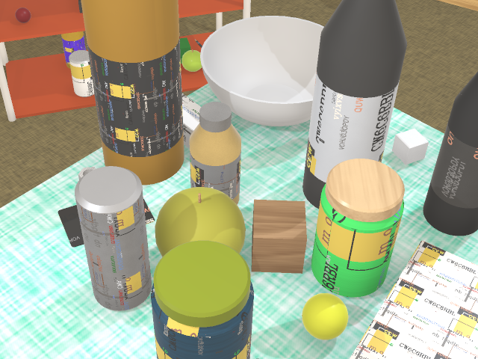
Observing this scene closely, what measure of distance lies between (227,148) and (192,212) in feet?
0.269

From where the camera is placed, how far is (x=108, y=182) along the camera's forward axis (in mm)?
563

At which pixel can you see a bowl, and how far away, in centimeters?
(264,68), 89.0 centimeters

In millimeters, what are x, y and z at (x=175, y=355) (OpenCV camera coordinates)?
(-44, 122, 491)

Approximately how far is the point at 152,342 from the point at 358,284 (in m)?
0.188

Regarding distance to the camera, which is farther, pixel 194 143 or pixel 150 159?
pixel 150 159

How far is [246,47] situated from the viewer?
881 mm

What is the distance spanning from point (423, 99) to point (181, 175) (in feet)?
4.856

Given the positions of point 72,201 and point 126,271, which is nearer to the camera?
point 126,271

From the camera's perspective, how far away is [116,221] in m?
0.553

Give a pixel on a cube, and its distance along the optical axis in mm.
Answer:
[278, 236], 640 mm

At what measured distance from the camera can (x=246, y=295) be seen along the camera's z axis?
1.555ft

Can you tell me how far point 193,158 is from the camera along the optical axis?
2.247 ft

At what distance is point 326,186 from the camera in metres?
0.597

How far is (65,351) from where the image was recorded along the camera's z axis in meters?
0.605

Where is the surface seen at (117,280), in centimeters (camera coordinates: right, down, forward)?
(-10.3, 8.6, 60.2)

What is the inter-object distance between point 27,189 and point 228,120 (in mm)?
1242

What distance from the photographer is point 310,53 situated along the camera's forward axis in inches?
34.59
